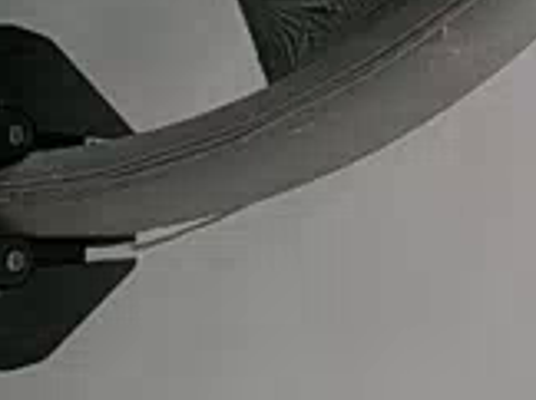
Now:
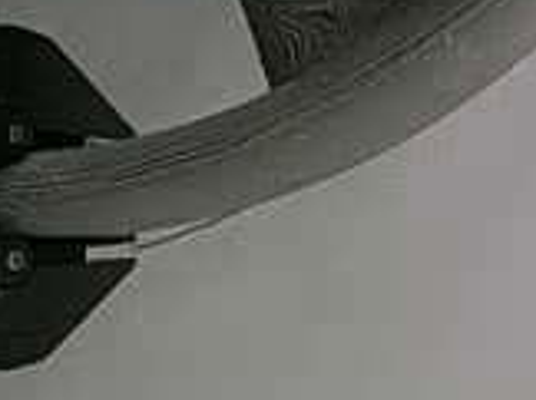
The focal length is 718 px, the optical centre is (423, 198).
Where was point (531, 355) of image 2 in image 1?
[497, 291]
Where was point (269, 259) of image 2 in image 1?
[283, 216]
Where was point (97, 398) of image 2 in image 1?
[143, 331]
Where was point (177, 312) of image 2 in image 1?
[207, 260]
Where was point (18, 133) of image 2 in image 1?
on the gripper
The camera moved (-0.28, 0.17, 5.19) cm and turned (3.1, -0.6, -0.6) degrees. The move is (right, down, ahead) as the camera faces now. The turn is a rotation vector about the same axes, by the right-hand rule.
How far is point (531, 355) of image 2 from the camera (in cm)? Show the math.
Same point in image 1: (497, 291)
Lens distortion: small
Without the rotation = (497, 291) rotated by (-3.1, 0.6, 0.6) degrees = (504, 332)
Disparity in x = 504 - 531 = -27 px
Pixels from centre = 504 - 423 = 81 px
Depth = (focal length * move right - pixels from centre * move ahead) / disparity = (718 * (-0.28) - 81 * 5.19) / (-27) = (-201.04 - 420.39) / (-27) = -621.43 / (-27) = 23.0 cm
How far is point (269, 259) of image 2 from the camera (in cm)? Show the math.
Same point in image 1: (283, 216)
Lens distortion: small
Without the rotation = (283, 216) rotated by (-3.1, 0.6, 0.6) degrees = (290, 253)
Disparity in x = 290 - 269 = 21 px
Pixels from centre = 290 - 423 = -133 px
Depth = (focal length * move right - pixels from centre * move ahead) / disparity = (718 * (-0.28) - (-133) * 5.19) / 21 = (-201.04 - (-690.27)) / 21 = 489.23 / 21 = 23.3 cm
